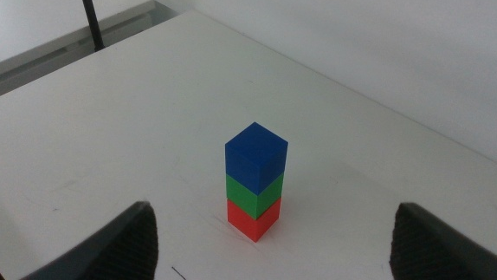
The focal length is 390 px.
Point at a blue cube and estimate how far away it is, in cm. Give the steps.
Position in the image: (257, 148)
Edge pixels: (238, 181), (272, 133)
Span in the image = √((272 − 238)² + (181 − 133)²) = 59 px
True span ≈ 6.8 cm
Depth = focal length × true span ÷ span in the image = 390 × 6.8 ÷ 59 = 44.9 cm
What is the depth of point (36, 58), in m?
0.812
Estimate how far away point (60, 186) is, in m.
0.554
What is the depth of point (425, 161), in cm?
62.7
